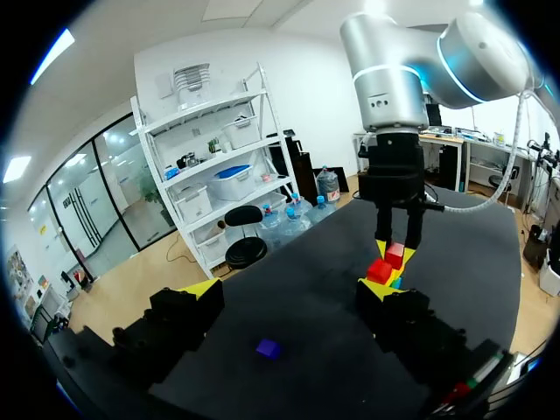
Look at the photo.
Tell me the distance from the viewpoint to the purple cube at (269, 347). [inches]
Depth: 10.0 inches.

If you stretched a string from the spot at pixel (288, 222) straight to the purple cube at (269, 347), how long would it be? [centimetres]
About 116.3 centimetres.

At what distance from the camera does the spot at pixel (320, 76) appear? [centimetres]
Close to 200.9 centimetres.

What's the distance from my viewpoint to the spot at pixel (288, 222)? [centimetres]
140.6 centimetres or so.

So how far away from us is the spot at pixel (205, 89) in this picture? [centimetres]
112.5 centimetres or so.

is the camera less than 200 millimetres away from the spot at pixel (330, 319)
Nope.

